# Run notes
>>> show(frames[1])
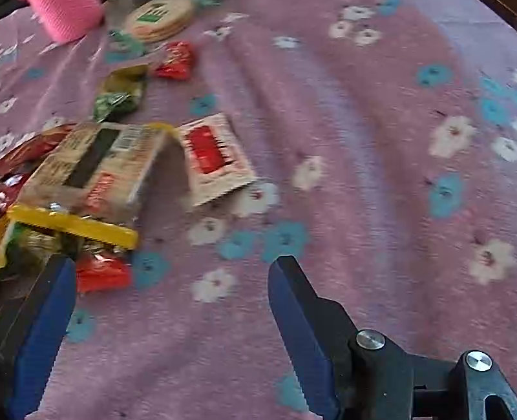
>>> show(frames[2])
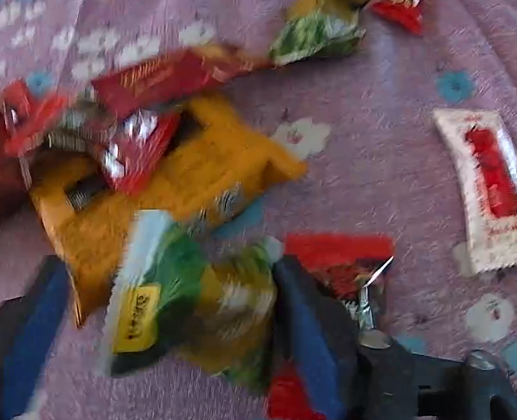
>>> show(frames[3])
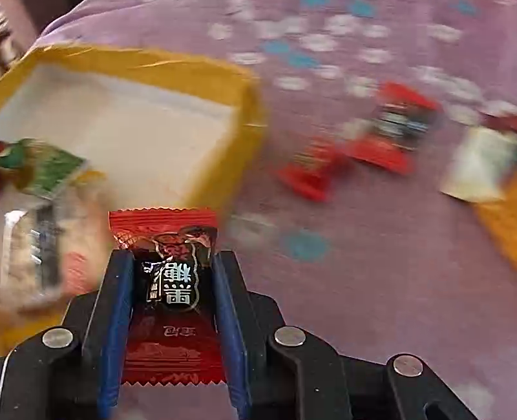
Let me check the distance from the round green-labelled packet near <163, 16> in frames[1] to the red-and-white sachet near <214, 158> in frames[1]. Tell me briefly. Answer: 8.5 in
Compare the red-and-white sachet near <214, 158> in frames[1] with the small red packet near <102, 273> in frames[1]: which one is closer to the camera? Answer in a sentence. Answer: The nearer one is the small red packet.
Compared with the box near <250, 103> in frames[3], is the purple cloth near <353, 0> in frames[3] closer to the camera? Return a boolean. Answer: false
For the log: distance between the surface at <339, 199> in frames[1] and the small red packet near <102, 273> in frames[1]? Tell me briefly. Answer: Estimated: 5.1 in.
